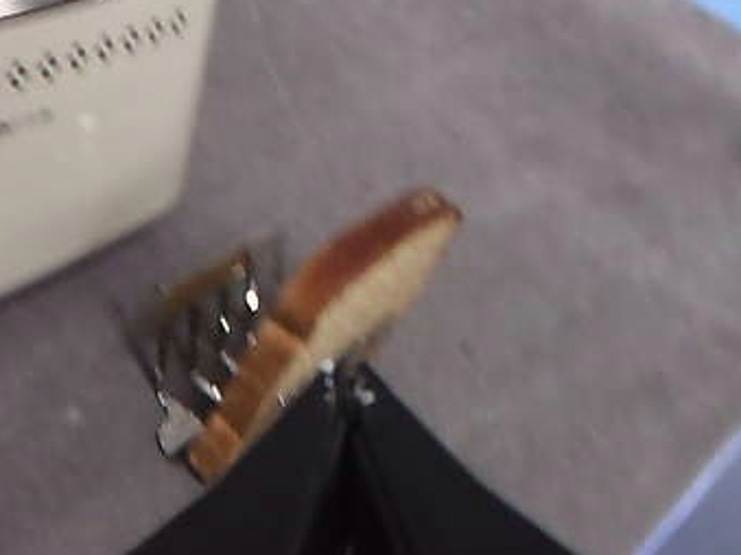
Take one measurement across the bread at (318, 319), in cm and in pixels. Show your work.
Actual span ≈ 13.9 cm
Edges: (205, 425), (447, 201)
Apparent span = √((447 - 205)² + (425 - 201)²) = 330 px
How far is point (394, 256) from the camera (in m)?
0.36
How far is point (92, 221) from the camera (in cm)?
47.4
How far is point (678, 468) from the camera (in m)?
0.50
